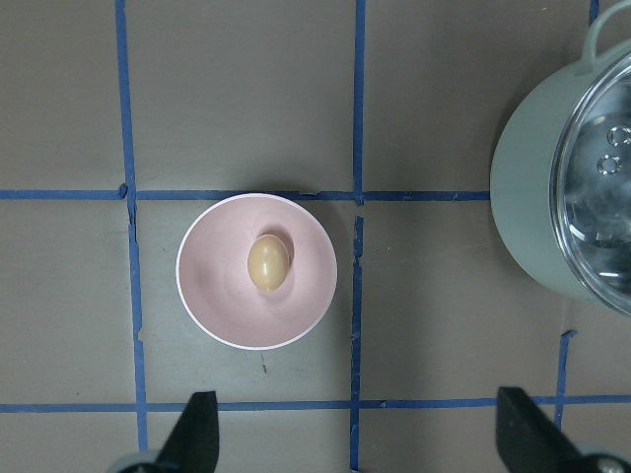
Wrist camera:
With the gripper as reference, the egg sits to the left.
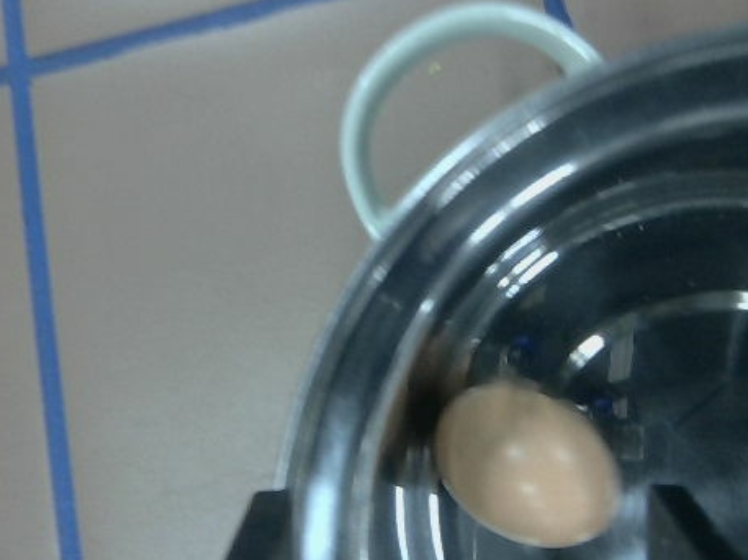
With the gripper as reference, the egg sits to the right.
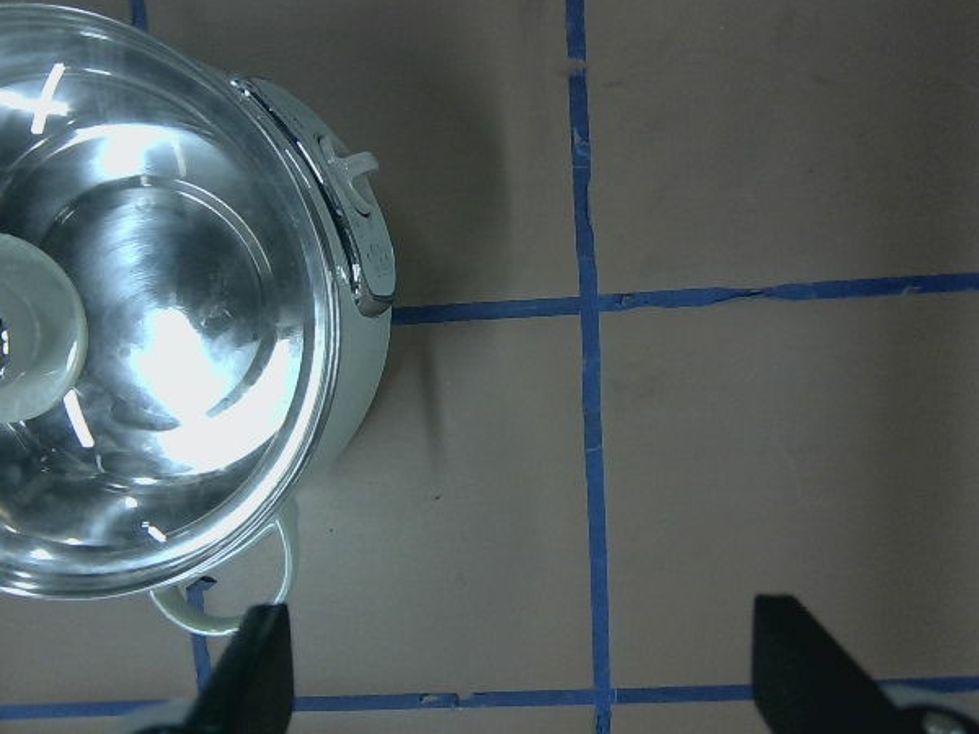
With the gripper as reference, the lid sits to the left.
